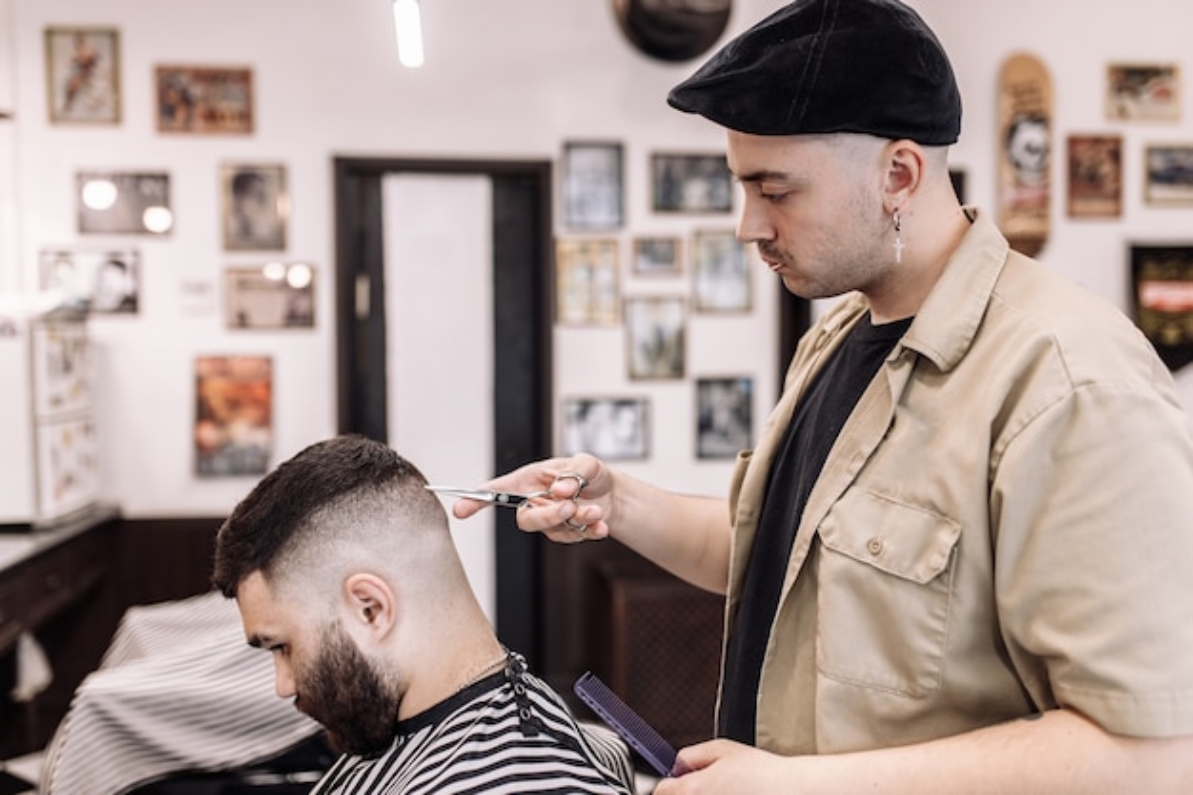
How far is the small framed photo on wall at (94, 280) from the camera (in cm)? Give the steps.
Endpoints: (39, 280), (139, 280)
Real size ~ 35.8 cm
Size in the image = 139 - 39 = 100 px
Focal length ~ 1130 px
Distance = focal length * real size / size in the image = 1130 * 35.8 / 100 = 404.5 cm
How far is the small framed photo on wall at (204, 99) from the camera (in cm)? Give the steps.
Endpoints: (156, 99), (252, 99)
Real size ~ 34.3 cm
Size in the image = 252 - 156 = 96 px
Distance = focal length * real size / size in the image = 1130 * 34.3 / 96 = 403.7 cm
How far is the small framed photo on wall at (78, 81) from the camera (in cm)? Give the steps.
Endpoints: (82, 27), (82, 123)
Real size ~ 33.8 cm
Size in the image = 123 - 27 = 96 px
Distance = focal length * real size / size in the image = 1130 * 33.8 / 96 = 397.9 cm
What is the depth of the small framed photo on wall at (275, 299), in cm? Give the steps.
Endpoints: (225, 295), (314, 295)
Real size ~ 32.4 cm
Size in the image = 314 - 225 = 89 px
Distance = focal length * real size / size in the image = 1130 * 32.4 / 89 = 411.4 cm
